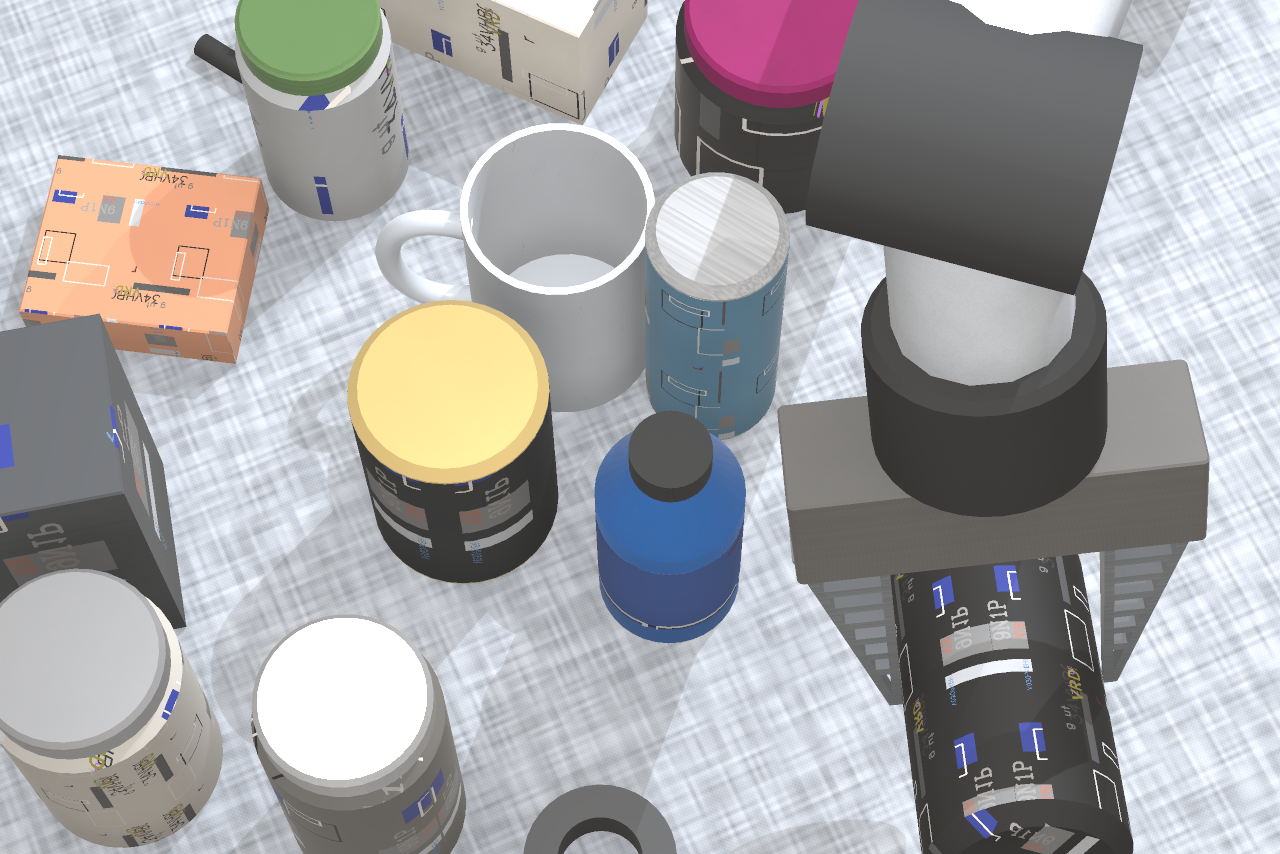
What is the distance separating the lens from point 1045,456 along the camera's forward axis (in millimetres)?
755

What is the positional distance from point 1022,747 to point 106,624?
318mm

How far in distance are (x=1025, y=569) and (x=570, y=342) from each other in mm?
226

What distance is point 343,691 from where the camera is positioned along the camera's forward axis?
35.41 inches

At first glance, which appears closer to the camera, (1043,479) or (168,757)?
(1043,479)

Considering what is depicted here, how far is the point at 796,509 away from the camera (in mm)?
787

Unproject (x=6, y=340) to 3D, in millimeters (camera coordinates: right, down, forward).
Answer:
(-226, -31, 953)

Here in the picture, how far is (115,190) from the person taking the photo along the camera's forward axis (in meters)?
1.103

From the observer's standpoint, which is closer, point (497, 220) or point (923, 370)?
point (923, 370)

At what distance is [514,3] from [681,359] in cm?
17.5

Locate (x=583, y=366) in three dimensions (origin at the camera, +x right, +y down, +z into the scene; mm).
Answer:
(-22, -24, 1054)

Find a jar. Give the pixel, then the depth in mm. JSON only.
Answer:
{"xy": [104, 709], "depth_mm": 912}

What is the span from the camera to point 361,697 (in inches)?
35.38

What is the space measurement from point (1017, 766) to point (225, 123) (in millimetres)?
491

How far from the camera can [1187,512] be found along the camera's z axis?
0.794m

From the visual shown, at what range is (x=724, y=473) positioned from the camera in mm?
970

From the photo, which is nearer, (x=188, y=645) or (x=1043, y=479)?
(x=1043, y=479)

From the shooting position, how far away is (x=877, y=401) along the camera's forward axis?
0.764 m
